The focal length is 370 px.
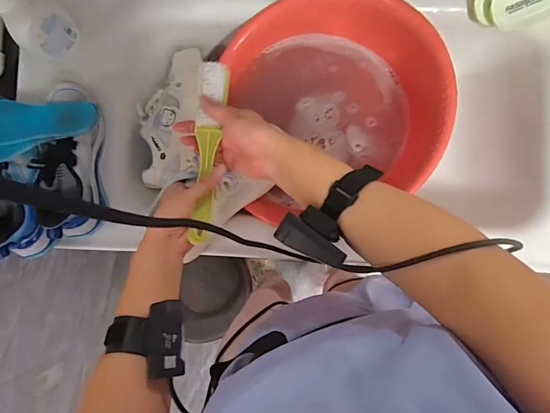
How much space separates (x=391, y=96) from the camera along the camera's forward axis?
61.4 cm

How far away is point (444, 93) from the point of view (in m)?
0.50

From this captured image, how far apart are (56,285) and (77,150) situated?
66.7 centimetres

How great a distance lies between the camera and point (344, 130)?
23.98 inches

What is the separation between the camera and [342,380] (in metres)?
0.29

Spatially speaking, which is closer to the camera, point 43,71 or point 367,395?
point 367,395

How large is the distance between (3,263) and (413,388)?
88.0cm

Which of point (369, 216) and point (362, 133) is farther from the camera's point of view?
point (362, 133)

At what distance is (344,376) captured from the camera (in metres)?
0.29

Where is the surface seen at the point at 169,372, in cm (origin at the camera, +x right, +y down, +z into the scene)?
(-9.9, 15.4, 33.4)

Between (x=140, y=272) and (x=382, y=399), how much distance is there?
0.880 feet

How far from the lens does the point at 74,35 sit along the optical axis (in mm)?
561

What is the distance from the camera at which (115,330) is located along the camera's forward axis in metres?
0.37

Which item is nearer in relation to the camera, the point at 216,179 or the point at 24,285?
the point at 216,179

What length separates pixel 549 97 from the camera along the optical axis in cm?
58.6

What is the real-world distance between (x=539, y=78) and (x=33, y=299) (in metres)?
1.14

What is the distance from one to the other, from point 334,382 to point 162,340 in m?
0.16

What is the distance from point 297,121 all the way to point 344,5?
0.618 feet

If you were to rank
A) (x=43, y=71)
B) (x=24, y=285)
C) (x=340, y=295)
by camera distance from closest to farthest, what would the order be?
(x=340, y=295) < (x=43, y=71) < (x=24, y=285)

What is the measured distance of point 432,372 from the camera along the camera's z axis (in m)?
0.26

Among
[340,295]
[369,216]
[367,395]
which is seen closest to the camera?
[367,395]

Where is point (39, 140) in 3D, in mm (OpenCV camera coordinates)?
(-336, -95, 501)

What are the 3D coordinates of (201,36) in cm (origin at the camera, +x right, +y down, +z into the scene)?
(-13.4, -30.7, 65.2)
